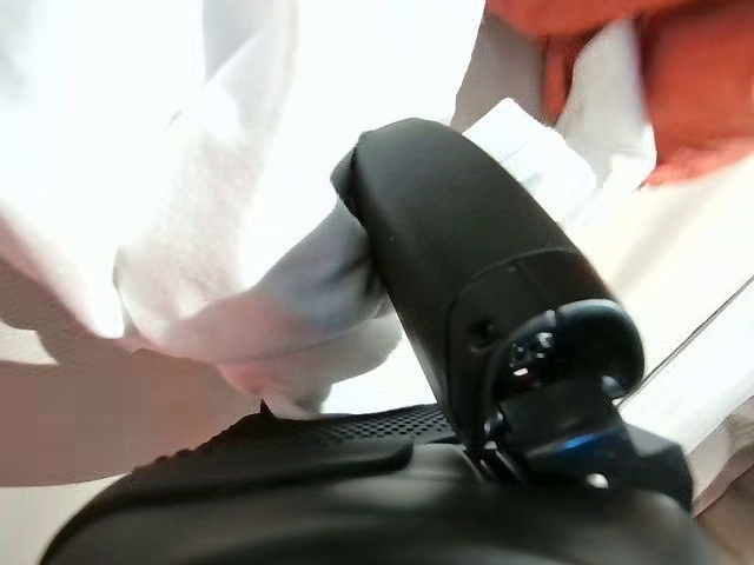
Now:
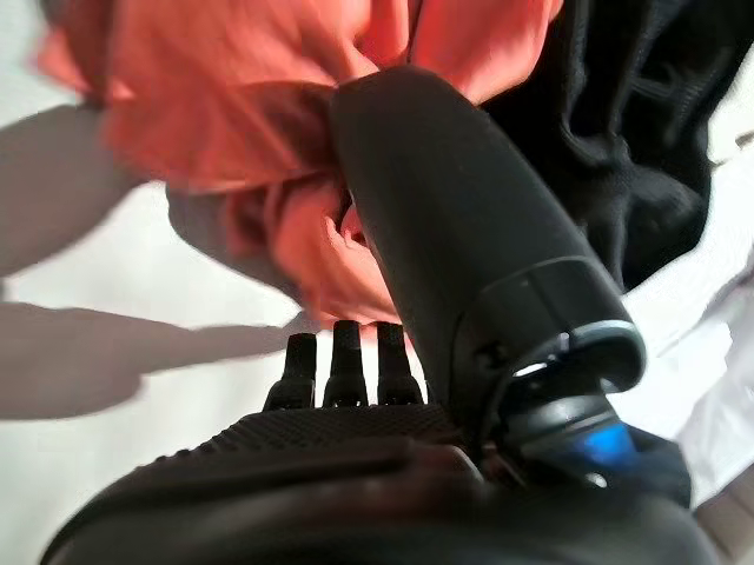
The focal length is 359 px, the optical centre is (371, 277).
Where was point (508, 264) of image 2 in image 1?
on the gripper
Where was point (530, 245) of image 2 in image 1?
on the gripper
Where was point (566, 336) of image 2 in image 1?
on the gripper
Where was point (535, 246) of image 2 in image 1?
on the gripper
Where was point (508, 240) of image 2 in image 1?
on the gripper
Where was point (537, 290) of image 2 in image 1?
on the gripper
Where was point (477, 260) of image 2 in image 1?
on the gripper
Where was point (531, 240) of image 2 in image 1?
on the gripper
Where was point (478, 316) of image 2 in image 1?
on the gripper
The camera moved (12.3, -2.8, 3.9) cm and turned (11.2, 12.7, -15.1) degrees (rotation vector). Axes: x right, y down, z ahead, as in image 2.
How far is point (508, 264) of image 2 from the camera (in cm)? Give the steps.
Same point in image 1: it moves with the camera, so can't triangulate
Depth ≈ 5.8 cm
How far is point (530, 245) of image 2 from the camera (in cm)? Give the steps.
Same point in image 1: it moves with the camera, so can't triangulate
Depth ≈ 5.9 cm
